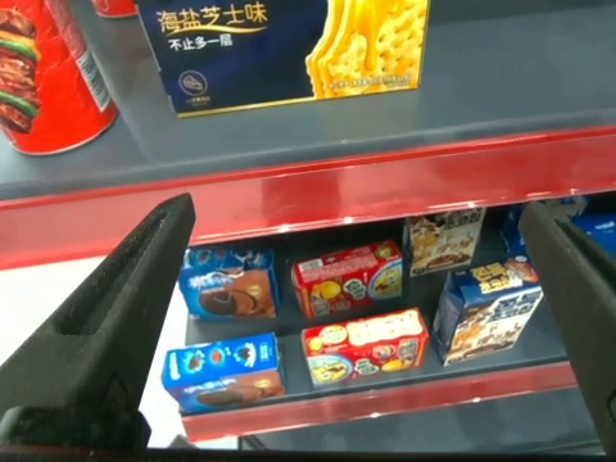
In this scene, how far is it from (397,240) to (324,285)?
0.415 ft

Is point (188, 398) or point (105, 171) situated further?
point (188, 398)

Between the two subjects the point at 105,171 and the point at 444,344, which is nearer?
the point at 105,171

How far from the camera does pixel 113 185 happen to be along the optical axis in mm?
232

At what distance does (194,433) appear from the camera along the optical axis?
0.53 m

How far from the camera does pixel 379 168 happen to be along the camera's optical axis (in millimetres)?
228

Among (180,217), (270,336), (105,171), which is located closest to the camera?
(180,217)

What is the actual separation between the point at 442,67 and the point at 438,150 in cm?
8.1

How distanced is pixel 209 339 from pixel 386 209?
40.6 centimetres

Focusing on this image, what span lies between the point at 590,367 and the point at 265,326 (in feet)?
1.68

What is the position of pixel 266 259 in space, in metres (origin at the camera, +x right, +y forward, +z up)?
(-0.053, 0.539, -0.037)

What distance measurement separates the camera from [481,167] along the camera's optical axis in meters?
0.23

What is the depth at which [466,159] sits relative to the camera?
0.23 meters

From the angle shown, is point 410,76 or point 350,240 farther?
point 350,240

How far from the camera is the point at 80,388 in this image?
0.230ft

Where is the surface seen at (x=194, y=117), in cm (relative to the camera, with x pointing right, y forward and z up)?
(-6.9, 25.7, 6.9)

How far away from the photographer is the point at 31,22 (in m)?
0.20

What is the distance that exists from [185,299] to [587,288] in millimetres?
533

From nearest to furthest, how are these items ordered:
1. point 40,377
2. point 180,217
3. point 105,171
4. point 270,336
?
point 40,377
point 180,217
point 105,171
point 270,336

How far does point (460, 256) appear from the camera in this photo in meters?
0.59

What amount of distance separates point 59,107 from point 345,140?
0.16 m

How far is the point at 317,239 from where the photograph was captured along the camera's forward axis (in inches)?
23.11

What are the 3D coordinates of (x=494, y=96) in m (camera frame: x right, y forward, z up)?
(0.112, 0.246, 0.080)
